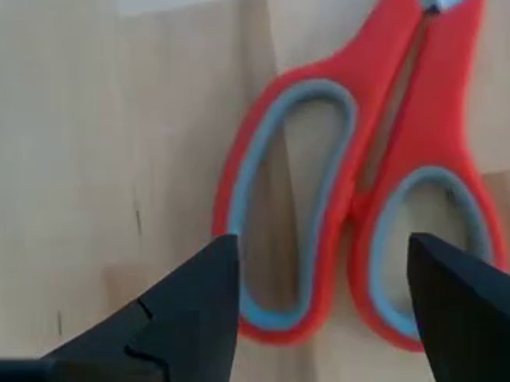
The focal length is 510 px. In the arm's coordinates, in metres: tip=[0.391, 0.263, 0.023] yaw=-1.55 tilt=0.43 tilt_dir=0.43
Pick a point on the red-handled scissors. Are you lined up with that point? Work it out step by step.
Red-handled scissors: at (361, 223)
Going straight down, the gripper lands at: (339, 246)
Error right in the picture ≈ 0.005 m
Error up in the picture ≈ 0.005 m
Picture right, in the arm's axes = (cos(yaw), sin(yaw)) = (cos(-1.55), sin(-1.55)) = (0.021, -1.000)
Picture up, in the arm's axes = (-sin(yaw), cos(yaw)) = (1.000, 0.021)
Move = error right · picture right + error up · picture up = 0.005 · (0.021, -1.000) + 0.005 · (1.000, 0.021) = (0.005, -0.005) m
New position = tip + move = (0.391, 0.263) + (0.005, -0.005) = (0.396, 0.258) m
Distance to move = √(0.005² + (-0.005)²) = 0.007 m
Lined up (within 0.02 m)? 0.007 < 0.02, so yes
